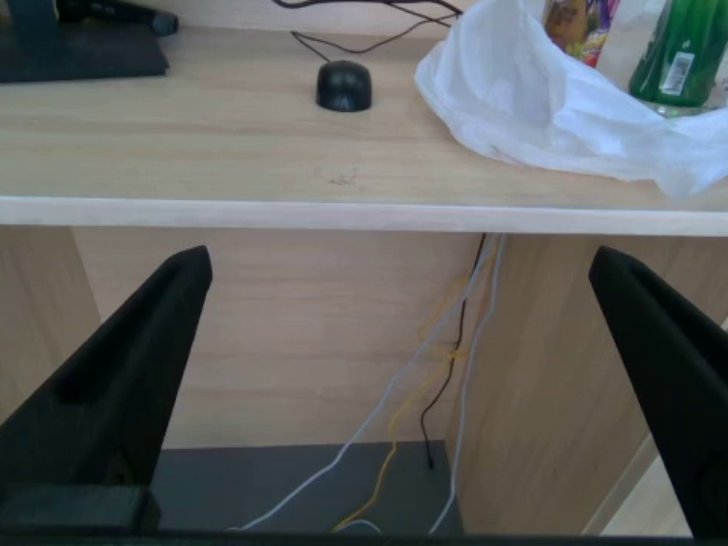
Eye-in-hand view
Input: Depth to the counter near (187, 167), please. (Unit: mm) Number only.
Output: 335
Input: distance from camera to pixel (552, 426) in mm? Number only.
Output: 697
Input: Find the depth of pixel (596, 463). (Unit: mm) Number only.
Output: 597
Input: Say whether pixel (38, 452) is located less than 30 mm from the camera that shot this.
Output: no
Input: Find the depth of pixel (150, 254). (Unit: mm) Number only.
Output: 837
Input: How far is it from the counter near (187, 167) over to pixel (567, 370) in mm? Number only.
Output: 548
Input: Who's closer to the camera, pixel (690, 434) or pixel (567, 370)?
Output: pixel (690, 434)
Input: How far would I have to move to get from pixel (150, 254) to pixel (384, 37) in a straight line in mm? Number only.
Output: 511
